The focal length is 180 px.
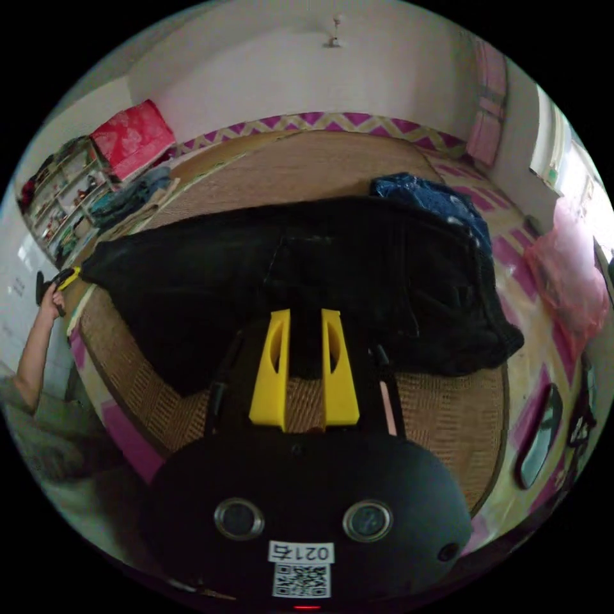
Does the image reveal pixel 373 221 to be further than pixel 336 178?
No

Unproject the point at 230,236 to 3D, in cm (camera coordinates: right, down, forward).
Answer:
(-16.8, -16.3, 35.6)

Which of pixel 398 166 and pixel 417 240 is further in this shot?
pixel 398 166

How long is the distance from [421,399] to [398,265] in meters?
0.20

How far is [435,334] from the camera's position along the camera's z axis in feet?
0.67

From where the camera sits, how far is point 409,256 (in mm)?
271

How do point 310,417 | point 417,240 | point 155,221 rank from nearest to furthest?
1. point 310,417
2. point 417,240
3. point 155,221

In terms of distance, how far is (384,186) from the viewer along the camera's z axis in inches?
13.90

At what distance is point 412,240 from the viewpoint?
28.4cm

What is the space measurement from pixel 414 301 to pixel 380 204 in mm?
230

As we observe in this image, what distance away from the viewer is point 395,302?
0.23m

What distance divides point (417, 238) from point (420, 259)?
51mm

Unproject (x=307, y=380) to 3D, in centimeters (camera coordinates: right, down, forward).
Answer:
(0.0, 8.3, 20.6)

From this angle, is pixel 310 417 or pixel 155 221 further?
pixel 155 221

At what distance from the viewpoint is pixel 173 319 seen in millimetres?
255

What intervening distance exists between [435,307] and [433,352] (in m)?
0.07

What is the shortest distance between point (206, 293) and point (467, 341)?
16.05 inches

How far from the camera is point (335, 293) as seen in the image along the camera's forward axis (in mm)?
240

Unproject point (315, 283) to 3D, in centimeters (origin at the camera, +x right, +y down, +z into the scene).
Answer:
(1.1, -3.9, 25.4)

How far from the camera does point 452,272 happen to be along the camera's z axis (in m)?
0.25

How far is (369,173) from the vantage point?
22.13 inches

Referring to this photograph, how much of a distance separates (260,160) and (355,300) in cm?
98.8

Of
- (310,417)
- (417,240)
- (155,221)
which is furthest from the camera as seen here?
(155,221)
